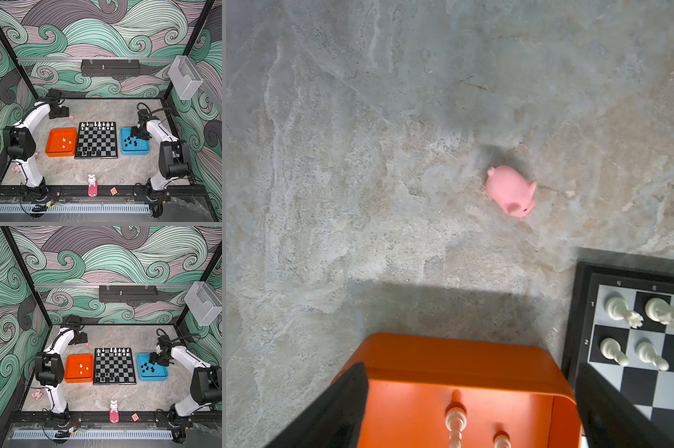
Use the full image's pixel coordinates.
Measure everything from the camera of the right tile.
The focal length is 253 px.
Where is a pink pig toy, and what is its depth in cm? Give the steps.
Location: (511, 189)
Opposite edges: (487, 178), (534, 205)
Apparent span = √((534 − 487)² + (205 − 178)²) = 54 px
Physical span ≈ 4.4 cm
Distance = focal length × physical span ÷ apparent span = 253 × 4.4 ÷ 54 = 20.6 cm
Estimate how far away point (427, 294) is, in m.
0.231
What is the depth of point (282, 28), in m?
0.213
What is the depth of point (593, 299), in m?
0.217
